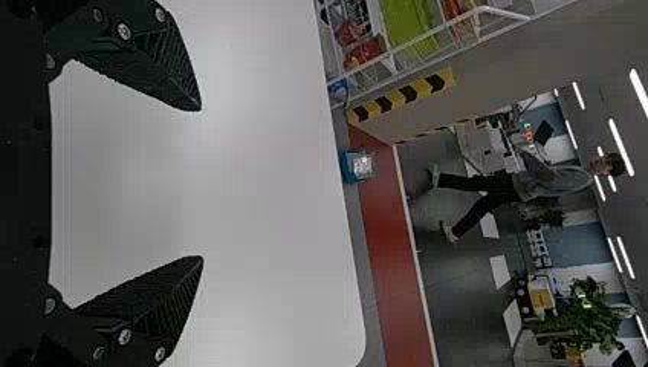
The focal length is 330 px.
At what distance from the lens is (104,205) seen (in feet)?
0.811

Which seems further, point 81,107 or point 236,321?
point 236,321

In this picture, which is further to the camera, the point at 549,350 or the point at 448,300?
the point at 549,350

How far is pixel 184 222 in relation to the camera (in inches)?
11.70

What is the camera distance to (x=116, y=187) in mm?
258

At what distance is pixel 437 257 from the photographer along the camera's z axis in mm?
3709

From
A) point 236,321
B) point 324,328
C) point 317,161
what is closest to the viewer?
point 236,321

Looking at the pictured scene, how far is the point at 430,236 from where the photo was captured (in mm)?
3682

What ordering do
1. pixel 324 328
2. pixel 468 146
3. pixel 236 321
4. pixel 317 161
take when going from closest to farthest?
pixel 236 321 → pixel 324 328 → pixel 317 161 → pixel 468 146

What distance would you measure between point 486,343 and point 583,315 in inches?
178.25

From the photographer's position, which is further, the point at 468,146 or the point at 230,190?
the point at 468,146

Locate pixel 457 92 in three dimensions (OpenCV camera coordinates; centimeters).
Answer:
(90.5, -63.0, 232.5)

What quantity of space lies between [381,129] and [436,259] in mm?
1742

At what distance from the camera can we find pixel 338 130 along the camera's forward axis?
7.970 ft

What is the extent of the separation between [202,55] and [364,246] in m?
2.187

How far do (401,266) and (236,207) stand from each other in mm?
2733

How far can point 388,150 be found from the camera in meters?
3.340

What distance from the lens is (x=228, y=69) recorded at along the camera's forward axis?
0.399 m

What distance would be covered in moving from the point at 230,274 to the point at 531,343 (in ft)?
26.739

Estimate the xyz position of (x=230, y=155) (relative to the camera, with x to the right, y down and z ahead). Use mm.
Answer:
(-109, -30, 365)

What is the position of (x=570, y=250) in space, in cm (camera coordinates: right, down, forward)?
(908.2, 255.1, 1234.5)

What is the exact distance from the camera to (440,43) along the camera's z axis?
160.7 cm

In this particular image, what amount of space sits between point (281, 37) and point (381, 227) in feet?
7.818
